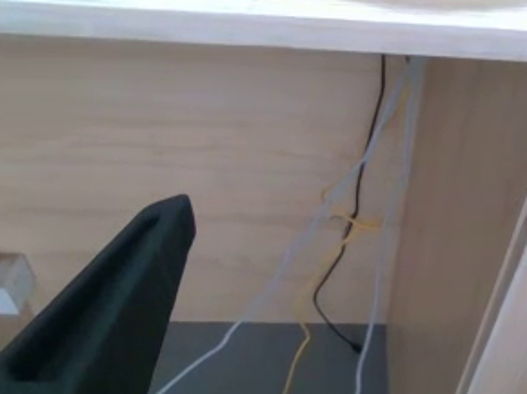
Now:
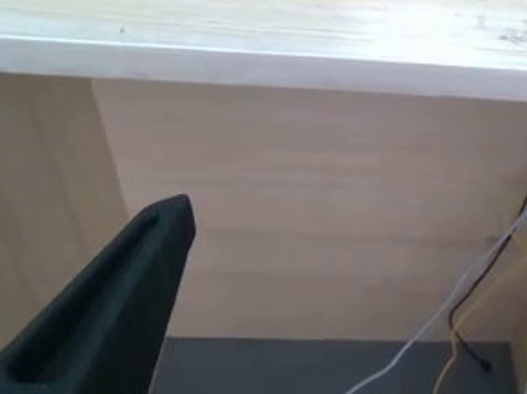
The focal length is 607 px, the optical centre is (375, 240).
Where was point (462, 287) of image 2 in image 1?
[318, 267]
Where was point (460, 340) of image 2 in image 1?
[327, 322]
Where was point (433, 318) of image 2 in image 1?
[298, 299]
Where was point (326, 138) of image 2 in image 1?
[136, 116]
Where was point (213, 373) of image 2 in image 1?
hidden
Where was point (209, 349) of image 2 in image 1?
hidden
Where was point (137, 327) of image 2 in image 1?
on the gripper
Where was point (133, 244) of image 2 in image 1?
on the gripper
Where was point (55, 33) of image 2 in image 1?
out of view
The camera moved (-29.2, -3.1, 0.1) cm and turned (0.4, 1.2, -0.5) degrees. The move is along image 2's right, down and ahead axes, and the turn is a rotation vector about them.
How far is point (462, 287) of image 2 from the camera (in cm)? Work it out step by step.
Same point in image 1: (318, 267)
Lens distortion: small
With the camera's turn undone = (318, 267) rotated by (-0.4, -1.2, 0.5) degrees = (305, 271)
Shift in x = 305 - 462 = -157 px
Pixels from centre = 305 - 375 = -70 px
Depth = (focal length * move right - pixels from centre * move ahead) / shift = (607 * (-29.2) - (-70) * 0.1) / (-157) = (-17724.4 - (-7)) / (-157) = -17717.4 / (-157) = 112.8 cm
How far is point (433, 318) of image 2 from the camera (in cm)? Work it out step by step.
Same point in image 1: (298, 299)
Lens distortion: small
With the camera's turn undone = (298, 299) rotated by (-0.4, -1.2, 0.5) degrees = (284, 303)
Shift in x = 284 - 433 = -149 px
Pixels from centre = 284 - 375 = -91 px
Depth = (focal length * move right - pixels from centre * move ahead) / shift = (607 * (-29.2) - (-91) * 0.1) / (-149) = (-17724.4 - (-9.1)) / (-149) = -17715.3 / (-149) = 118.9 cm
